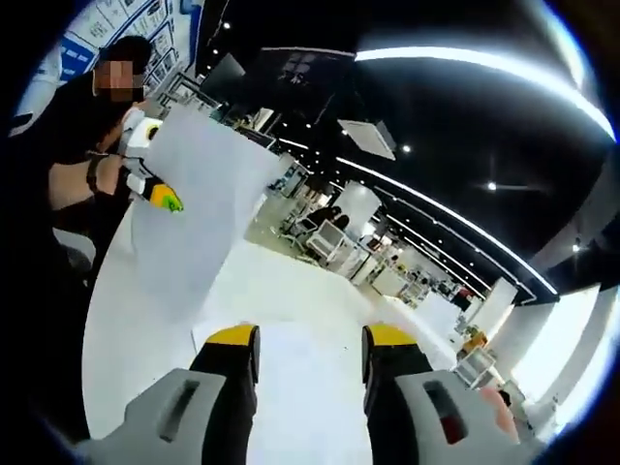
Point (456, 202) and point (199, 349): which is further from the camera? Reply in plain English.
Point (456, 202) is further.

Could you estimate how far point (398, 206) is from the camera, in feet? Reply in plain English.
Looks like 18.5 ft.

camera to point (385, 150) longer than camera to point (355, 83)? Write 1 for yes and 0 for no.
1

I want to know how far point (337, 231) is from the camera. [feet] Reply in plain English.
10.3 ft or so.

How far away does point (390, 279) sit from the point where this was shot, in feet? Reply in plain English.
17.1 ft.

